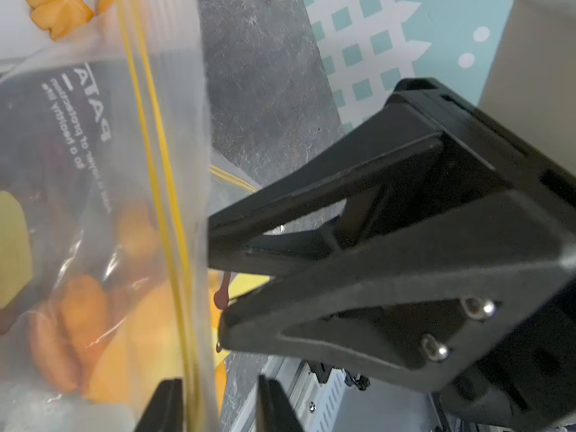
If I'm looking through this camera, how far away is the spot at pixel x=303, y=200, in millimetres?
117
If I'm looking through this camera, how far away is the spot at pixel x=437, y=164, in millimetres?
127
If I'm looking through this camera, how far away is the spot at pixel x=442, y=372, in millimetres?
119
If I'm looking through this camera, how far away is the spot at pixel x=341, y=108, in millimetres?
705
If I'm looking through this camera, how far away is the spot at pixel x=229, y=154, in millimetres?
347
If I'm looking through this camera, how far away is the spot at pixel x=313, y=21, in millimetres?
666
